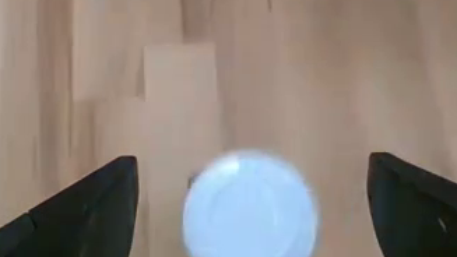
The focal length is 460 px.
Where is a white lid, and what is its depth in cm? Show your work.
Location: (252, 213)
Opposite edges: (183, 222), (317, 222)
Size in the image = 317 − 183 = 134 px
Actual size ≈ 4.4 cm
Distance = focal length × actual size ÷ size in the image = 460 × 4.4 ÷ 134 = 15.1 cm
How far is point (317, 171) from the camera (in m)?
0.260
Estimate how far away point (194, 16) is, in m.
0.289
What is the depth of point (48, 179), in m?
0.261
